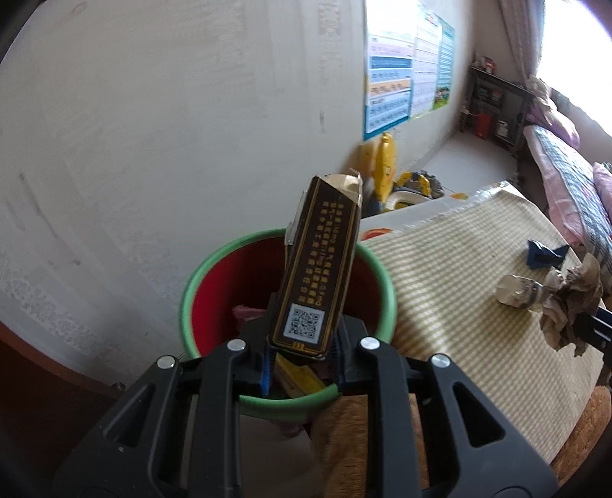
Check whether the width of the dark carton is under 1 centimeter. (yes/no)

No

